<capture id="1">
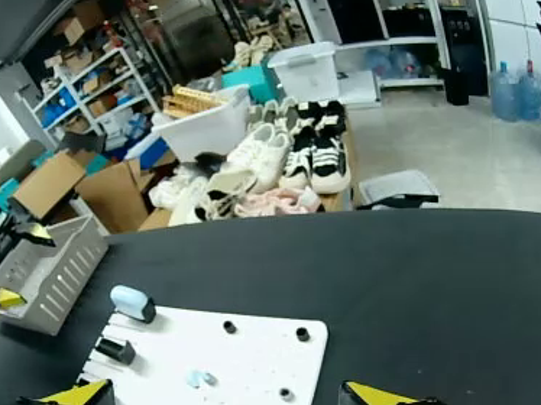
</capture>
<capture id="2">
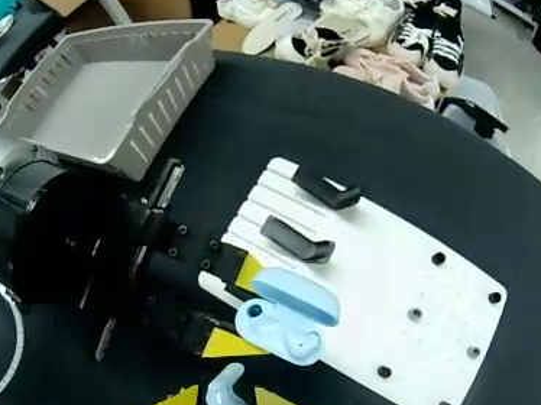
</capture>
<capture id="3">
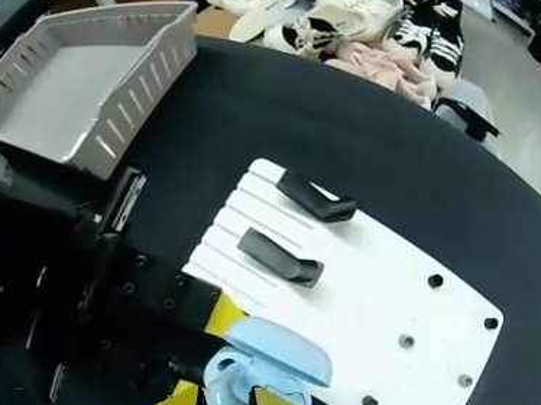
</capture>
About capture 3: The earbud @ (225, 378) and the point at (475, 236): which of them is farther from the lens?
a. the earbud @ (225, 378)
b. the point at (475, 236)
b. the point at (475, 236)
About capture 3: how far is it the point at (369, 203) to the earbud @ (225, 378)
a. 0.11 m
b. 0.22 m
b. 0.22 m
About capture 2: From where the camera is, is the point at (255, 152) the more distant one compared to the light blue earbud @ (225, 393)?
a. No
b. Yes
b. Yes
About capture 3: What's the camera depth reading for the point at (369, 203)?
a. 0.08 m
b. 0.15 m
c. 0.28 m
c. 0.28 m
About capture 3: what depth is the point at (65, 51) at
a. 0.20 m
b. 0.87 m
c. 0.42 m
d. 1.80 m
c. 0.42 m
